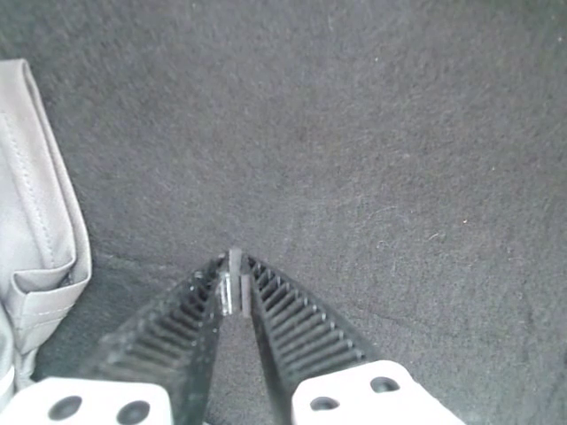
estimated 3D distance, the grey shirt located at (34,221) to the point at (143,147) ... 6.3cm
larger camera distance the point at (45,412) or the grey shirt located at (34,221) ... the grey shirt located at (34,221)
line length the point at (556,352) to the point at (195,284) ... 20.7cm
